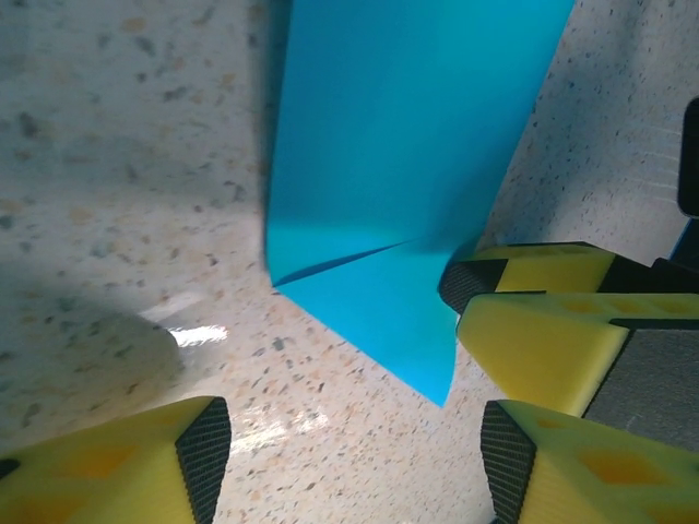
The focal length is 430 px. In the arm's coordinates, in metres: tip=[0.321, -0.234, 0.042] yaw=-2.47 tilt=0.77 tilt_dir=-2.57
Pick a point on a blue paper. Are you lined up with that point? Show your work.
Blue paper: at (409, 95)
Spot straight below the gripper: (273, 345)
Offset right in the picture ≈ 0.047 m
Offset up in the picture ≈ 0.057 m
Picture right, in the arm's axes = (cos(yaw), sin(yaw)) = (cos(-2.47), sin(-2.47)) = (-0.783, -0.622)
Picture up, in the arm's axes = (-sin(yaw), cos(yaw)) = (0.622, -0.783)
Move = offset right * picture right + offset up * picture up = 0.047 * (-0.783, -0.622) + 0.057 * (0.622, -0.783) = (-0.001, -0.074) m
Target = tip + move = (0.321, -0.234) + (-0.001, -0.074) = (0.320, -0.308) m
Distance to move = sqrt((-0.001)^2 + (-0.074)^2) = 0.074 m
Lined up (within 0.02 m)? 0.074 >= 0.02, so no
